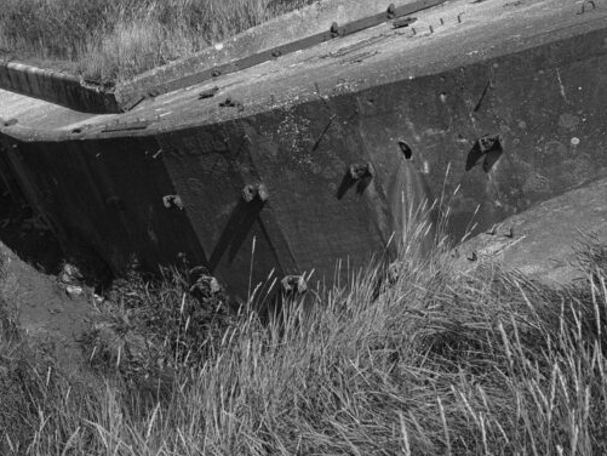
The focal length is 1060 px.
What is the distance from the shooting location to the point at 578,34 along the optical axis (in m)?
4.13

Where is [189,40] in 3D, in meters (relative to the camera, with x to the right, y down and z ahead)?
(-0.71, -1.17, 6.56)

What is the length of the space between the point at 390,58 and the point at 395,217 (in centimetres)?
83

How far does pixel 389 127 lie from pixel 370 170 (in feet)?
0.63

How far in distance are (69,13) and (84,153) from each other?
2405 millimetres

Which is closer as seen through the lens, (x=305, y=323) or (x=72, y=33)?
(x=305, y=323)

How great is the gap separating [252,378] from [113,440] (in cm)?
47

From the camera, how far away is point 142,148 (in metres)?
5.00

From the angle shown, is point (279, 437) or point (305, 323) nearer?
point (279, 437)

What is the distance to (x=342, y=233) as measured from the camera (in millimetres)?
4503

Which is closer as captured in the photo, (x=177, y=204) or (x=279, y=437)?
(x=279, y=437)

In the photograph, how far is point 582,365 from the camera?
2454 mm

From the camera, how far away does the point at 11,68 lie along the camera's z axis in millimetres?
7534

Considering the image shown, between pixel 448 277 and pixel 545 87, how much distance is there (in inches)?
44.4

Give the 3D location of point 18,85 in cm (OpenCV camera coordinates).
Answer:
(-205, -103, 752)

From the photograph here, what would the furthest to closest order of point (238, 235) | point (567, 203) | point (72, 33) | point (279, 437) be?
1. point (72, 33)
2. point (238, 235)
3. point (567, 203)
4. point (279, 437)

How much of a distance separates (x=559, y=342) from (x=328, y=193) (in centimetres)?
188

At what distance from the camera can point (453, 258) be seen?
12.2 feet

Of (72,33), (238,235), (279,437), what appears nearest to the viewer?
(279,437)

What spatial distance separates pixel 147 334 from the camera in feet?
17.8

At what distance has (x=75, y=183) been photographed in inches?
237

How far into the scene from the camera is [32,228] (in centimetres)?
740

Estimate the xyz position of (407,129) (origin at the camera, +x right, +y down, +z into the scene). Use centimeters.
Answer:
(42, -40, 432)
